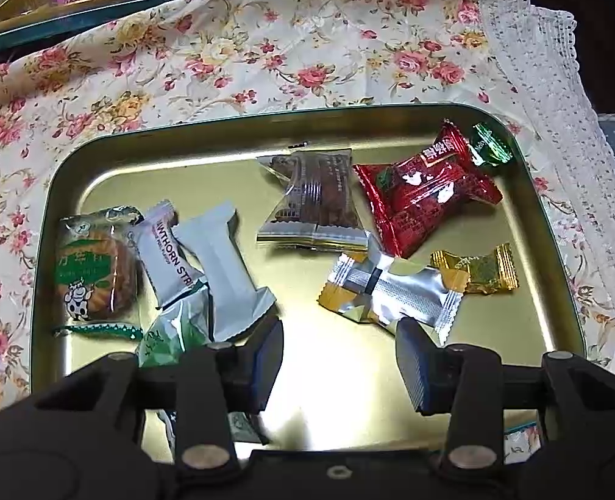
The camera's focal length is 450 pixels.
**Question:** What depth would a depth sensor at the camera report for the red pack located at (423, 186)?
Options: 26.0 cm | 51.0 cm | 36.4 cm
**Answer:** 26.0 cm

**Question:** point (430, 391) or the silver-yellow candy located at (391, 288) nearer to camera
Options: the silver-yellow candy located at (391, 288) | point (430, 391)
**Answer:** point (430, 391)

**Question:** how far is it point (50, 200) to the white hawthorn strip located at (169, 258)
Options: 9.1 cm | 13.6 cm
**Answer:** 9.1 cm

**Question:** Tell me the depth offset from the round cookie pack located at (95, 270) to point (320, 132).
Options: 3.0 cm | 5.3 cm
**Answer:** 5.3 cm

**Question:** Checking: how far is the gold tin tray located at (543, 254) from my camera right now?
Options: 6.0 cm | 25.1 cm | 51.3 cm | 12.3 cm
**Answer:** 25.1 cm

**Question:** Tell me whether point (103, 300) is closer to the camera than point (114, 165).
Options: Yes | No
**Answer:** Yes

